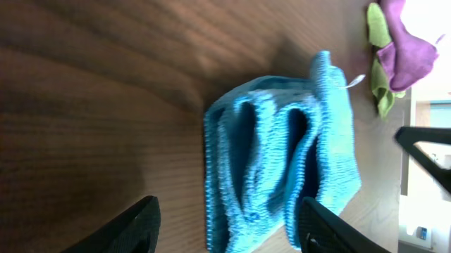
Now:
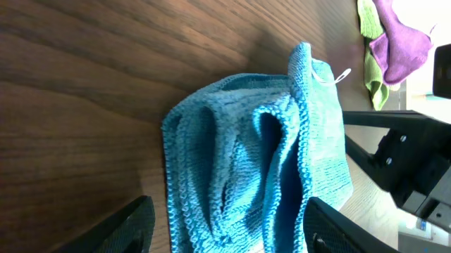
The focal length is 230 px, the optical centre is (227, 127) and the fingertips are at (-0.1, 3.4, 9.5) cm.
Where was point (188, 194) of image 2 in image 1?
[225, 176]
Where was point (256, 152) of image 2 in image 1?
[284, 142]
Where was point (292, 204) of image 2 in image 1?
[309, 187]
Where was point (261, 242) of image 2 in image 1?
[282, 222]
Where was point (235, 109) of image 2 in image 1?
[271, 105]
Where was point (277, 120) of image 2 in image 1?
[304, 115]
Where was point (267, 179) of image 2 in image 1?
[290, 167]
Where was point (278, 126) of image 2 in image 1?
[304, 121]
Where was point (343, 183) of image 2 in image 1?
[352, 177]
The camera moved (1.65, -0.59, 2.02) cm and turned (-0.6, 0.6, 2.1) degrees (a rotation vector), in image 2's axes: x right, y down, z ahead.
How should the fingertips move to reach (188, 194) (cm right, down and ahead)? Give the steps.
Same point in image 1: (225, 176)
Lens distortion: small
Corrected for the turn = (225, 176) rotated by (0.6, -0.6, -2.1) degrees = (224, 174)
Parallax in x = 224 - 188 = 36 px
Pixels from centre = 224 - 227 = -3 px
Depth = (focal length * move right - pixels from centre * move ahead) / parallax = (230 * 1.65 - (-3) * 2.02) / 36 = (379.5 - (-6.06)) / 36 = 385.56 / 36 = 10.7 cm
Right of the camera = (x - centre x) * depth / focal length = (188 - 227) * 10.7 / 230 = -1.8 cm
Down from the camera = (y - centre y) * depth / focal length = (194 - 127) * 10.7 / 230 = 3.1 cm
Offset = (right, down, depth) - fingertips = (-1.8, 3.1, 10.7) - (-0.1, 3.4, 9.5) = (-1.7, -0.3, 1.2) cm
Would closing now pinch that exact spot? maybe
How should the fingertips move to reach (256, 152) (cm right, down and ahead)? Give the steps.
Same point in image 1: (284, 142)
Lens distortion: small
Corrected for the turn = (284, 142) rotated by (0.6, -0.6, -2.1) degrees = (282, 138)
Parallax in x = 282 - 256 = 26 px
Pixels from centre = 282 - 227 = 55 px
Depth = (focal length * move right - pixels from centre * move ahead) / parallax = (230 * 1.65 - 55 * 2.02) / 26 = (379.5 - 111.1) / 26 = 268.4 / 26 = 10.3 cm
Right of the camera = (x - centre x) * depth / focal length = (256 - 227) * 10.3 / 230 = 1.3 cm
Down from the camera = (y - centre y) * depth / focal length = (152 - 127) * 10.3 / 230 = 1.1 cm
Offset = (right, down, depth) - fingertips = (1.3, 1.1, 10.3) - (-0.1, 3.4, 9.5) = (1.4, -2.3, 0.8) cm
Would closing now pinch that exact spot? no
